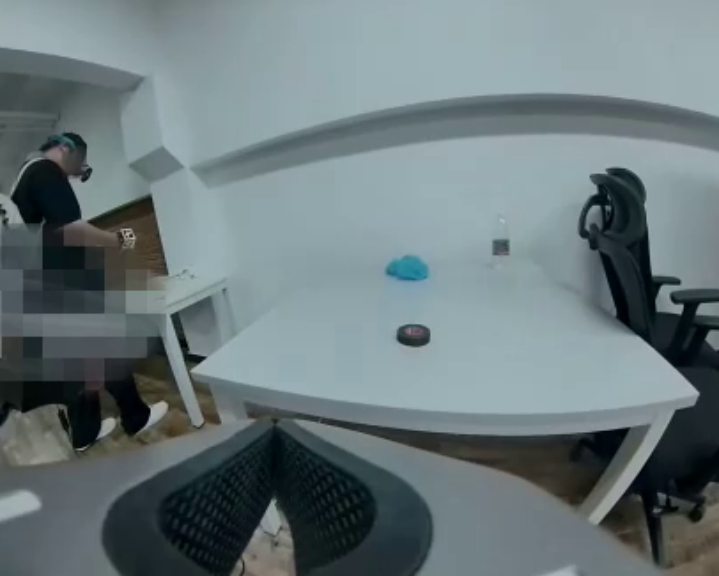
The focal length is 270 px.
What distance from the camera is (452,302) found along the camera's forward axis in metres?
0.811

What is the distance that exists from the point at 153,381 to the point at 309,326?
170.8 centimetres

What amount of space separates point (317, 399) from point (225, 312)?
51.96 inches

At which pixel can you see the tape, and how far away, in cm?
(415,334), 60.1 cm

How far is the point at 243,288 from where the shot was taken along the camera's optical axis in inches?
66.64

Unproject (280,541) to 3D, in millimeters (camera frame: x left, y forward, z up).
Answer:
(215, 709, -905)

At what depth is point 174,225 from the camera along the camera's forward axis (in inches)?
57.88

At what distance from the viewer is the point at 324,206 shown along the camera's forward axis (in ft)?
4.737

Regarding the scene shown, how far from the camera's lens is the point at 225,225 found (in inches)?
62.42

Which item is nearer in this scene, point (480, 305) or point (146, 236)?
point (480, 305)

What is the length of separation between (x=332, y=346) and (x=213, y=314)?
55.56 inches

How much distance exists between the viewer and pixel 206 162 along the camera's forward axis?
1.352m

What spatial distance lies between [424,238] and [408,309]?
71.2cm

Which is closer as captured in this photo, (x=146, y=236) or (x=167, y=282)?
(x=167, y=282)

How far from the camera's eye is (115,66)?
2.779 ft

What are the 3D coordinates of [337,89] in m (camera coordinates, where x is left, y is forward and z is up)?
(0.055, 1.131, 0.945)

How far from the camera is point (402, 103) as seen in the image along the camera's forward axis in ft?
3.644

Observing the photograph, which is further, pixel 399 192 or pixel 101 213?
pixel 101 213
